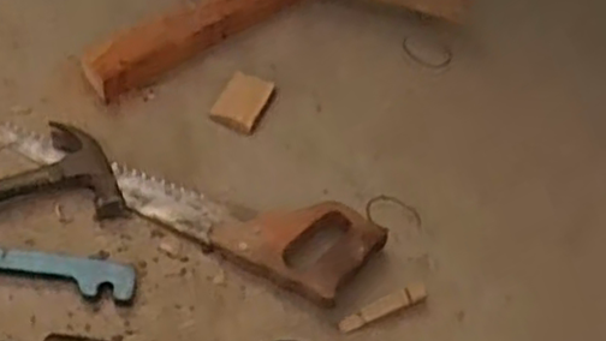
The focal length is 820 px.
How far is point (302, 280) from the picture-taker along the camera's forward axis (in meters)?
0.797

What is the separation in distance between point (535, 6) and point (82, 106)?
2.085ft

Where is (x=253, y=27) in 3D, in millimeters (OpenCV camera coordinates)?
(-62, -176, 1006)

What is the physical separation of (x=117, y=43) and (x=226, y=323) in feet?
1.154

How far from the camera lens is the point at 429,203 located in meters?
0.894

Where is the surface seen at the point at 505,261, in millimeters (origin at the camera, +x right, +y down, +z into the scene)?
(206, 93, 860)

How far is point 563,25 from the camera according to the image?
45.46 inches

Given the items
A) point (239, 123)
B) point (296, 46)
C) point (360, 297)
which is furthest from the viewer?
point (296, 46)

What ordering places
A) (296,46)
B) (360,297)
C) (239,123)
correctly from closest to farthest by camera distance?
(360,297), (239,123), (296,46)

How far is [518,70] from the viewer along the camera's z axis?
1.051 m

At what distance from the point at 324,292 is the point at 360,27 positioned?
382 millimetres

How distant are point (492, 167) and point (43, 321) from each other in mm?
514

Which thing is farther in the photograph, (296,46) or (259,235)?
(296,46)

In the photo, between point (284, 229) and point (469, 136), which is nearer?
point (284, 229)

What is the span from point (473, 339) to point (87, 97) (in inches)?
19.36

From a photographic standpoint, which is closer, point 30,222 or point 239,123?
point 30,222

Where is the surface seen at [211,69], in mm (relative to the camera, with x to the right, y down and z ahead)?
(-110, -121, 971)

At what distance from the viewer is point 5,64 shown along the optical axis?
949mm

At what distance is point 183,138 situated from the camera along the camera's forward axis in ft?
2.990

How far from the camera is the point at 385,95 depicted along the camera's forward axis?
98.1 cm

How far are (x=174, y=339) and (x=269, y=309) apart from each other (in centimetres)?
9.8

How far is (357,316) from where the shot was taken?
0.800m

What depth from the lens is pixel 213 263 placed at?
2.682ft
